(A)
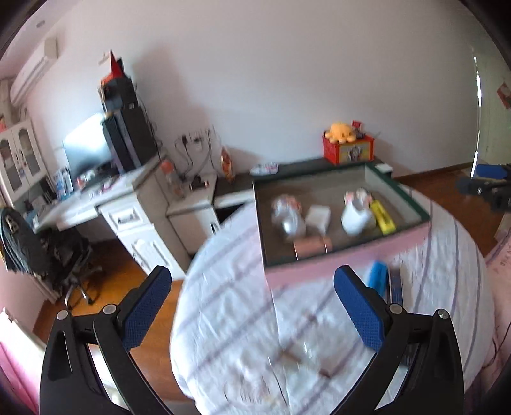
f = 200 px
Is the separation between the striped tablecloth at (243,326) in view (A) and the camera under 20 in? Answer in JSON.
{"answer": true}
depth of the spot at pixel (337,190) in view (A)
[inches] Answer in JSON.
{"answer_in": 16.7}
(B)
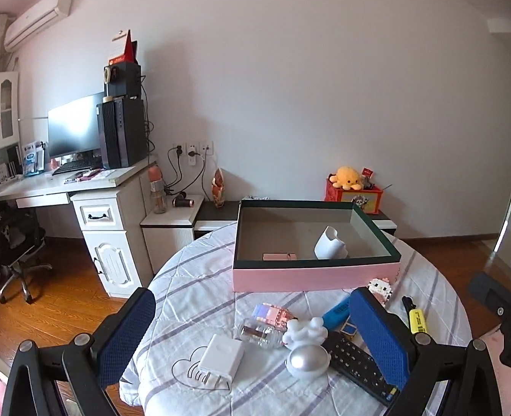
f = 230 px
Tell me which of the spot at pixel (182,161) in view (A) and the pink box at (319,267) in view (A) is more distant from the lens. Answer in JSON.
{"answer": "spot at pixel (182,161) in view (A)"}
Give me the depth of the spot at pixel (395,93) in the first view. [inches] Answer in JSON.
{"answer_in": 42.4}
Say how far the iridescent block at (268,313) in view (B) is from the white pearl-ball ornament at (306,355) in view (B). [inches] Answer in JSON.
{"answer_in": 2.8}
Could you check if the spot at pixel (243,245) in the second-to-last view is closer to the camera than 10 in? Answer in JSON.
{"answer": false}
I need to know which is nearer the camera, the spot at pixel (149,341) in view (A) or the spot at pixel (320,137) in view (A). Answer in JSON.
{"answer": "spot at pixel (149,341) in view (A)"}
